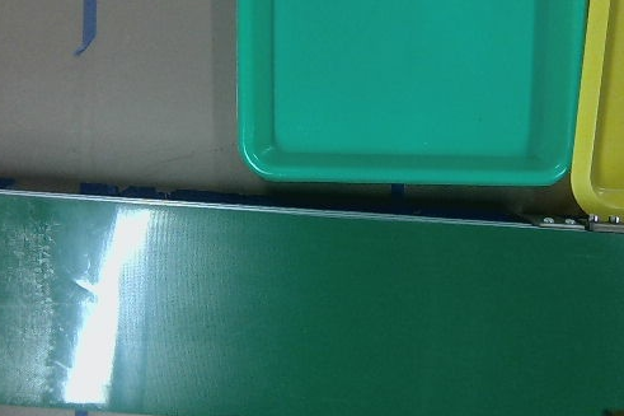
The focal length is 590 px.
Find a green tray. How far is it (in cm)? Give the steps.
Position in the image: (412, 36)
Edges: (238, 47), (581, 47)
Span in the image = 581 - 238 = 343 px
Physical span ≈ 24.9 cm
Distance from the camera = focal length × physical span / span in the image = 590 × 24.9 / 343 = 42.8 cm
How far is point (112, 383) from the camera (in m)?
0.418
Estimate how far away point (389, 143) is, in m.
0.461
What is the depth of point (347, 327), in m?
0.411
